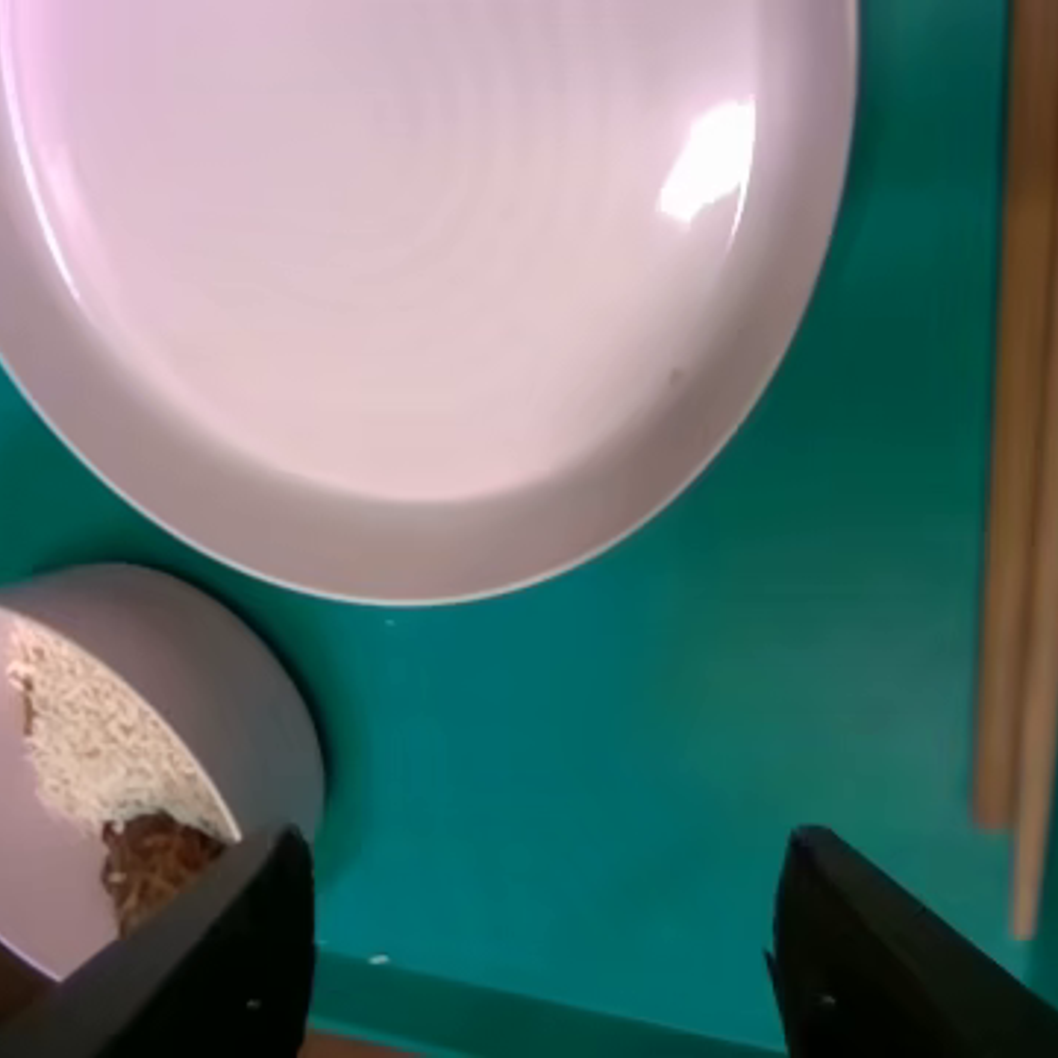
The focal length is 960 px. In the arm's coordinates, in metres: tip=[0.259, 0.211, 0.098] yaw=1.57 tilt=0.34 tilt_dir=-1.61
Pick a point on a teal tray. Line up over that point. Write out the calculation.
Teal tray: pixel (598, 724)
Where the gripper would land: (723, 498)
Offset right in the picture ≈ -0.024 m
Offset up in the picture ≈ -0.059 m
Picture right, in the arm's axes = (cos(yaw), sin(yaw)) = (cos(1.57), sin(1.57)) = (0.001, 1.000)
Picture up, in the arm's axes = (-sin(yaw), cos(yaw)) = (-1.000, 0.001)
Move = offset right * picture right + offset up * picture up = -0.024 * (0.001, 1.000) + (-0.059) * (-1.000, 0.001) = (0.059, -0.024) m
Target = tip + move = (0.259, 0.211) + (0.059, -0.024) = (0.318, 0.187) m
Length of the move = sqrt(0.059^2 + (-0.024)^2) = 0.064 m
Lined up already (within 0.02 m)? 0.064 >= 0.02, so no
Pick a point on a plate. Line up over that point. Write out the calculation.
Plate: pixel (383, 251)
Where the gripper would land: (723, 498)
Offset right in the picture ≈ -0.070 m
Offset up in the picture ≈ 0.044 m
Picture right, in the arm's axes = (cos(yaw), sin(yaw)) = (cos(1.57), sin(1.57)) = (0.001, 1.000)
Picture up, in the arm's axes = (-sin(yaw), cos(yaw)) = (-1.000, 0.001)
Move = offset right * picture right + offset up * picture up = -0.070 * (0.001, 1.000) + 0.044 * (-1.000, 0.001) = (-0.044, -0.070) m
Target = tip + move = (0.259, 0.211) + (-0.044, -0.070) = (0.215, 0.141) m
Length of the move = sqrt((-0.044)^2 + (-0.070)^2) = 0.083 m
Lined up already (within 0.02 m)? 0.083 >= 0.02, so no
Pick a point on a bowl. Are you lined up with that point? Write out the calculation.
Bowl: pixel (10, 856)
Where the gripper would land: (723, 498)
Offset right in the picture ≈ -0.183 m
Offset up in the picture ≈ -0.121 m
Picture right, in the arm's axes = (cos(yaw), sin(yaw)) = (cos(1.57), sin(1.57)) = (0.001, 1.000)
Picture up, in the arm's axes = (-sin(yaw), cos(yaw)) = (-1.000, 0.001)
Move = offset right * picture right + offset up * picture up = -0.183 * (0.001, 1.000) + (-0.121) * (-1.000, 0.001) = (0.121, -0.183) m
Target = tip + move = (0.259, 0.211) + (0.121, -0.183) = (0.380, 0.028) m
Length of the move = sqrt(0.121^2 + (-0.183)^2) = 0.219 m
Lined up (within 0.02 m)? 0.219 >= 0.02, so no
